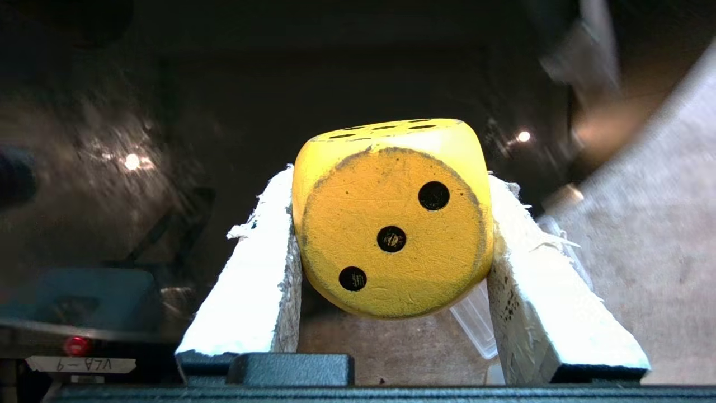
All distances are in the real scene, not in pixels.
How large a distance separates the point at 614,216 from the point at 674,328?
339 millimetres

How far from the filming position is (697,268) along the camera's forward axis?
33.44 inches

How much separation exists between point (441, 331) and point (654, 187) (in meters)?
0.587

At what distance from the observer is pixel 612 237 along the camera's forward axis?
831mm

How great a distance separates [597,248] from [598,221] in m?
0.068

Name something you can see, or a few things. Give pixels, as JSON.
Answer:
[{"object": "yellow die", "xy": [391, 224]}]

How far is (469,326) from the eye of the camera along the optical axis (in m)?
0.767

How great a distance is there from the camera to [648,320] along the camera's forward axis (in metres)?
0.876

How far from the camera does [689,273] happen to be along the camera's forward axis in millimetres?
851

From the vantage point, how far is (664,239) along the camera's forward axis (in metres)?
0.835

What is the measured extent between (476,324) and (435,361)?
0.121 m

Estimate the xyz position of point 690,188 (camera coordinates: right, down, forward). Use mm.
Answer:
(754, -37, 811)

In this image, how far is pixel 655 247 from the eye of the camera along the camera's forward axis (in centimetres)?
83.9

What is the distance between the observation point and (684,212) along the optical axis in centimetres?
82.2

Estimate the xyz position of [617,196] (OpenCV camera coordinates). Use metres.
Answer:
(0.588, -0.019, 0.811)
